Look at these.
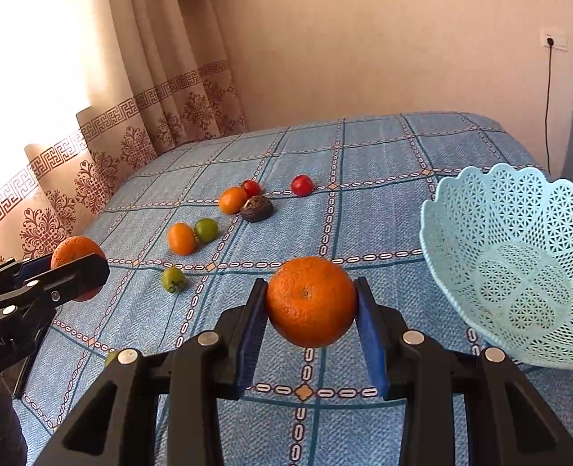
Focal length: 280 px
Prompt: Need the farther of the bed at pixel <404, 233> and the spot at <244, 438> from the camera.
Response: the bed at pixel <404, 233>

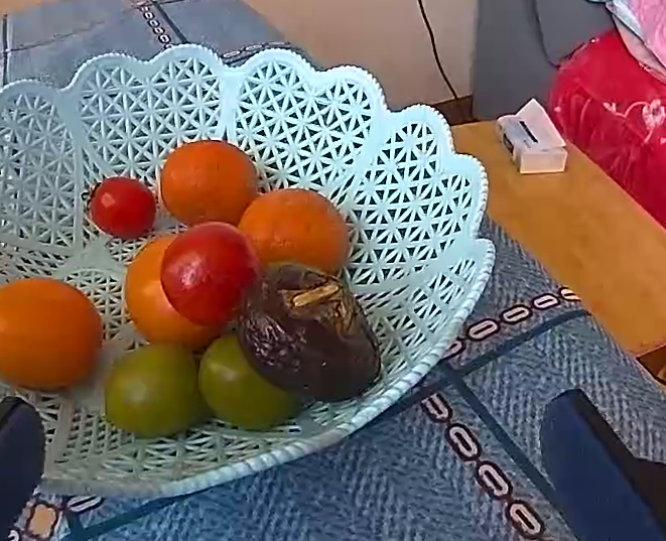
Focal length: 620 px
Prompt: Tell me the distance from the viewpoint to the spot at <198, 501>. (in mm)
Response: 165 millimeters

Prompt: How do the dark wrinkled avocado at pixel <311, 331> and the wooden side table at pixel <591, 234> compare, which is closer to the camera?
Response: the dark wrinkled avocado

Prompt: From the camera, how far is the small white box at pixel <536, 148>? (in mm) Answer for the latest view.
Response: 1022 millimeters

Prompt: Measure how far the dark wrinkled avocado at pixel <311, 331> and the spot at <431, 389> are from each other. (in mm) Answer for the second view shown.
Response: 67 millimeters

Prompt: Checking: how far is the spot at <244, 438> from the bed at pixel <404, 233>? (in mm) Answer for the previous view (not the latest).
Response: 239 millimeters

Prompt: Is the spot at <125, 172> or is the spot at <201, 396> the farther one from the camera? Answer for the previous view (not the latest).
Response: the spot at <125, 172>

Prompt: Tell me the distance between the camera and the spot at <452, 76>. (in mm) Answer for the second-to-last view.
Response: 879 millimeters

